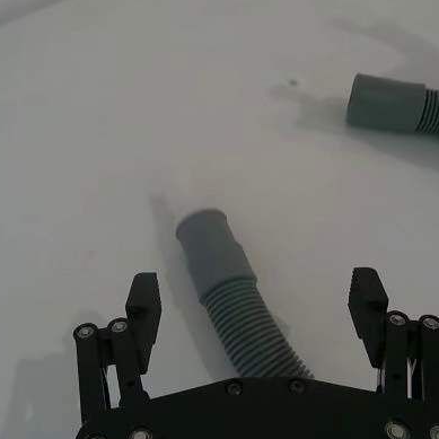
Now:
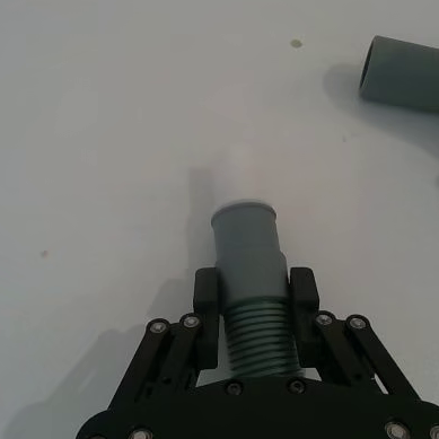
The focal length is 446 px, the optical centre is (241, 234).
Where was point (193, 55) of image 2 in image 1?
[210, 94]
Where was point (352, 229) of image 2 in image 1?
[341, 226]
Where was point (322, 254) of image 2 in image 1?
[316, 245]
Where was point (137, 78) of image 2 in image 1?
[165, 112]
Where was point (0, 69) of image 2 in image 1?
[59, 107]
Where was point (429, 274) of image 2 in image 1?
[405, 261]
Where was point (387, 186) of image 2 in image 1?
[369, 193]
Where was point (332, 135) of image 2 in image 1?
[323, 154]
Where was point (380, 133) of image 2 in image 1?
[363, 151]
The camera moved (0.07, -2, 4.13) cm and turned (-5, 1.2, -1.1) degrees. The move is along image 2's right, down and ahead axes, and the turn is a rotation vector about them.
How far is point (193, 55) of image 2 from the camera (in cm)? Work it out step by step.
Same point in image 1: (210, 94)
Lens distortion: small
With the camera's turn undone = (210, 94) rotated by (5, -1.2, 1.1) degrees = (203, 49)
Shift in x = 203 − 193 = 10 px
Pixels from centre = 203 − 241 = -38 px
Depth = (focal length × move right − pixels from centre × move ahead) / shift = (446 × 0.07 − (-38) × 4.13) / 10 = (31.22 − (-156.94)) / 10 = 188.16 / 10 = 18.8 cm
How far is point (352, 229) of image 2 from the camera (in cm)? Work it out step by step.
Same point in image 1: (341, 226)
Lens distortion: small
With the camera's turn undone = (341, 226) rotated by (5, -1.2, 1.1) degrees = (332, 189)
Shift in y = 189 − 229 = -40 px
Pixels from centre = 189 − 234 = -45 px
Depth = (focal length × move down − pixels from centre × move ahead) / shift = (446 × (-2) − (-45) × 4.13) / (-40) = (-892 − (-185.85)) / (-40) = -706.15 / (-40) = 17.7 cm
